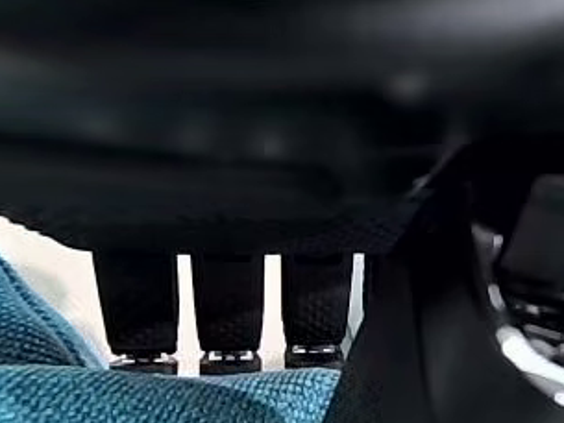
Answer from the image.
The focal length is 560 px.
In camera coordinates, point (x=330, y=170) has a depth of 6.6 centimeters.
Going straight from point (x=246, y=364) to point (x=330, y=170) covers 6.5 centimeters.
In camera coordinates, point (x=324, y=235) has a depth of 8.5 centimeters.
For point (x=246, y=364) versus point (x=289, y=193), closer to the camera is point (x=289, y=193).
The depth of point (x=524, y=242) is 6.3 centimeters.
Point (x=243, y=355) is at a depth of 11.8 centimeters.
